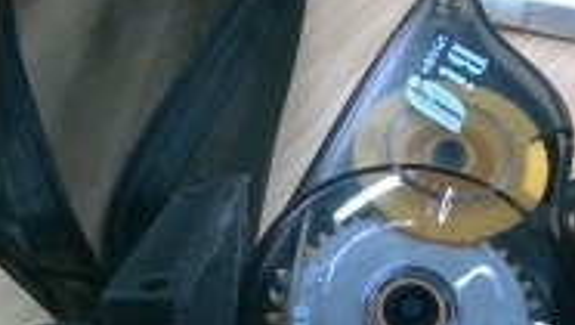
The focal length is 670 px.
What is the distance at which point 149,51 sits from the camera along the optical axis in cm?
30.1

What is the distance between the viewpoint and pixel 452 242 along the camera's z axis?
92mm

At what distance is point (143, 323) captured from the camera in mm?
73

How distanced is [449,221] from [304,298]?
0.076ft

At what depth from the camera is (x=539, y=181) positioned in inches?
3.84

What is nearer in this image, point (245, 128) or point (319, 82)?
point (245, 128)

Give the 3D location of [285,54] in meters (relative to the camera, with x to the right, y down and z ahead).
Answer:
(0.000, -0.031, 0.195)

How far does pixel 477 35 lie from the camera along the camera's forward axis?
112mm

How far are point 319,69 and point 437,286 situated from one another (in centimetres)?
20.3

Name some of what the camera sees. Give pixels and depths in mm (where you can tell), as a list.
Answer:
- open mesh pencil pouch (112, 69)
- correction tape dispenser (415, 286): 90 mm

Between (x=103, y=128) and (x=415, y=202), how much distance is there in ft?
0.652

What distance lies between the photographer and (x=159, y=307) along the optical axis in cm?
7.2

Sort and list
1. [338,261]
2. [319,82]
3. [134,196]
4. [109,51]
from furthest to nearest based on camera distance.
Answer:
1. [109,51]
2. [319,82]
3. [134,196]
4. [338,261]

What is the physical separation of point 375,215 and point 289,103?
0.593 ft

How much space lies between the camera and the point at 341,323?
90 millimetres

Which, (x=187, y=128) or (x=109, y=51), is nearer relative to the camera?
(x=187, y=128)

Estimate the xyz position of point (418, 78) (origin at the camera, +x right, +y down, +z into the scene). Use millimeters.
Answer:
(21, -13, 108)

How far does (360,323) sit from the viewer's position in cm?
8.9
